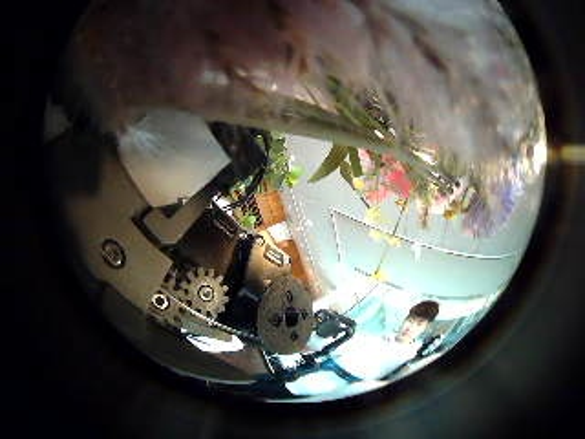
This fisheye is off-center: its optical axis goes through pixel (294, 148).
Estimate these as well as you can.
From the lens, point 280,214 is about 5.267 m away.
